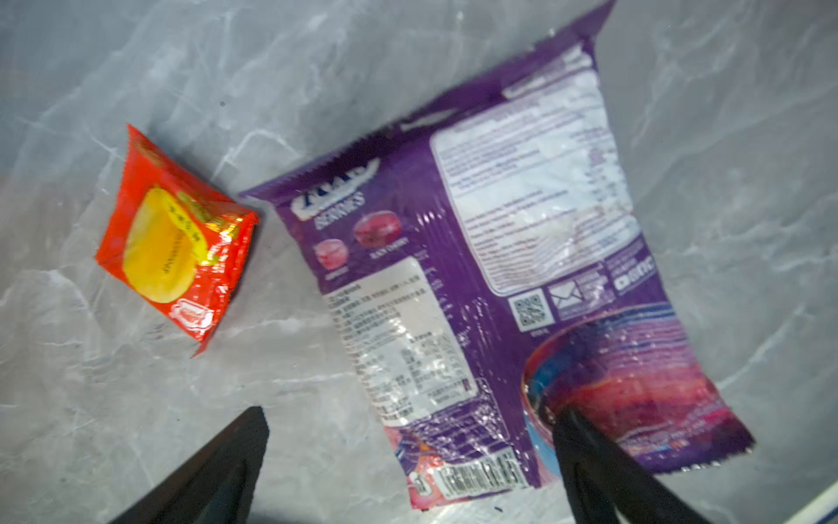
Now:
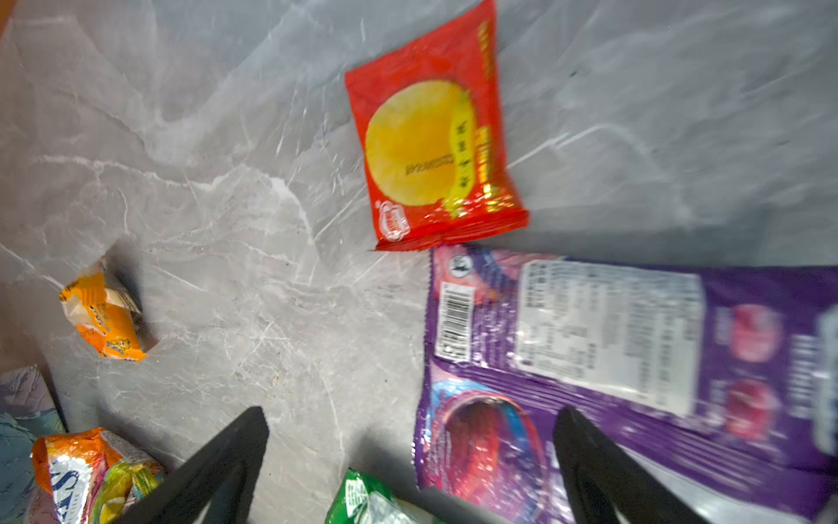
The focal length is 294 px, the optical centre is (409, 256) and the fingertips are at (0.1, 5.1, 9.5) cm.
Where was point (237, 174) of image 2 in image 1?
[22, 281]
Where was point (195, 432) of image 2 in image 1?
out of view
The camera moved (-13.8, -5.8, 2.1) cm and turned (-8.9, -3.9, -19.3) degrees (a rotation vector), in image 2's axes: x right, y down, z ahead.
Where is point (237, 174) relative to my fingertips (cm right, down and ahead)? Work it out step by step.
Same point in image 1: (22, 281)
Lens distortion: small
Without the rotation = (22, 281) rotated by (8.9, 3.9, 19.3) degrees = (81, 116)
Parallax in x = 81 - 237 = -156 px
Pixels from centre = 81 - 409 = -328 px
Depth = (focal length * move right - pixels from centre * move ahead) / parallax = (294 * (-13.8) - (-328) * 2.1) / (-156) = (-4057.2 - (-688.8)) / (-156) = -3368.4 / (-156) = 21.6 cm
Right of the camera ~ -12.7 cm
Down from the camera ~ -5.6 cm
From the fingertips = (right, down, depth) - fingertips = (-12.7, -5.6, 21.6) - (0.1, 5.1, 9.5) = (-12.8, -10.7, 12.1) cm
Between the fingers? no
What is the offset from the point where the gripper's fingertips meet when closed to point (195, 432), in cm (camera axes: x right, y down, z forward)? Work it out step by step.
Same point in image 1: out of view, so can't triangulate
Depth by eye ~ 25.3 cm
Right of the camera ~ -18.5 cm
Down from the camera ~ 14.1 cm
From the fingertips = (right, down, depth) - fingertips = (-18.5, 14.1, 25.3) - (0.1, 5.1, 9.5) = (-18.6, 9.0, 15.8) cm
Between the fingers? no
